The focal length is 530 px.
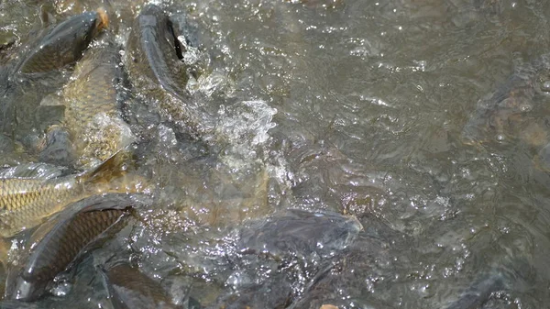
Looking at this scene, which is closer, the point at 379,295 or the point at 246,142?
the point at 379,295

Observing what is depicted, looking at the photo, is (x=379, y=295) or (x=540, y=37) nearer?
(x=379, y=295)

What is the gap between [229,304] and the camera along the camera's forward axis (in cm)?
292

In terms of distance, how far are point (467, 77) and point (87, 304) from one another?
9.97ft

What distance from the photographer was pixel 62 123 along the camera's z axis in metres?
4.26

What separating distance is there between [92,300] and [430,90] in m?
2.71

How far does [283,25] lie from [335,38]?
493 mm

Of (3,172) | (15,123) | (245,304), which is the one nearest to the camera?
(245,304)

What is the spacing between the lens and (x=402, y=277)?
3.04 m

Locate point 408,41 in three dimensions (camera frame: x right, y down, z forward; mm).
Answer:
(1065, -901, 4246)

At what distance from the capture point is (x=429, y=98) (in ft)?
12.8

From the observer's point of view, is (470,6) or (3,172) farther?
(470,6)

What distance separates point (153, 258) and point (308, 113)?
1.54m

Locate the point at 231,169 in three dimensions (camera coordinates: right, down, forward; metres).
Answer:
(-0.31, 0.10, 3.75)

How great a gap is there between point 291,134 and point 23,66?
7.75 ft

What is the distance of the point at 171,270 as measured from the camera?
3213mm

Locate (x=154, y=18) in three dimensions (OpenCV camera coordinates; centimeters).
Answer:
(-101, -114, 445)

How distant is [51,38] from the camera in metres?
4.43

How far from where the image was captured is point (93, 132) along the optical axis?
4.06 meters

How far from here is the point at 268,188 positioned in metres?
3.57

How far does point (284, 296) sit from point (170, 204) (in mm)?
1083

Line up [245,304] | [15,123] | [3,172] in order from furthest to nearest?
[15,123]
[3,172]
[245,304]

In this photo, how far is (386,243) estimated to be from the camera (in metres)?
3.17
